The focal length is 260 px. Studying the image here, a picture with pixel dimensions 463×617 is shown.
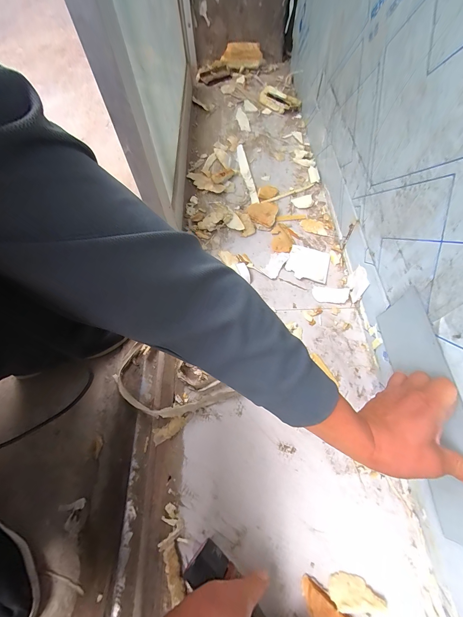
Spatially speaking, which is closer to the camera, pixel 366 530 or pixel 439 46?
pixel 439 46

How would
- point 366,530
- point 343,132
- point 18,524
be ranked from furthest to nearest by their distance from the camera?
point 343,132 → point 18,524 → point 366,530

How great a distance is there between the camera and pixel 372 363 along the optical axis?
1.667 ft

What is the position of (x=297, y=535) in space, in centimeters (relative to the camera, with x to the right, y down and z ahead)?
(10.1, 34.4, 39.2)

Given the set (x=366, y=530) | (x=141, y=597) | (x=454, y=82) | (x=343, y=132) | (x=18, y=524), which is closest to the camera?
(x=454, y=82)

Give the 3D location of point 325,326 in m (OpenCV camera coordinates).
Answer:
(0.200, 0.038, 0.550)

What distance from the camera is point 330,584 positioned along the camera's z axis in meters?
0.362

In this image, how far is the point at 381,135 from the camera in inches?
18.05

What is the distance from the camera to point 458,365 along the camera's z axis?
0.309 m

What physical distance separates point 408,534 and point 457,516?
126 mm

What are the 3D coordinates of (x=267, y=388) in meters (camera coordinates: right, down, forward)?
(0.035, 0.077, 0.250)

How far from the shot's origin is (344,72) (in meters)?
0.649

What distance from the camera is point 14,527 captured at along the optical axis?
0.434 metres

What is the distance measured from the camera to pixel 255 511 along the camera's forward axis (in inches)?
16.05

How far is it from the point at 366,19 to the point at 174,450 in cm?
97.9

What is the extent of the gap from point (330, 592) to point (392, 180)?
62.8 cm

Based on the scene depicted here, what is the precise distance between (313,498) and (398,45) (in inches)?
28.60

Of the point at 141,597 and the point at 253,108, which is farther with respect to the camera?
the point at 253,108

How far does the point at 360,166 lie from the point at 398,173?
0.510ft

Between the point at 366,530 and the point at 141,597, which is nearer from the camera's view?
the point at 141,597

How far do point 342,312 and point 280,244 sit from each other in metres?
0.225

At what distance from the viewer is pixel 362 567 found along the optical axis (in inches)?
14.75

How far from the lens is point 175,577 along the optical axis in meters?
0.369
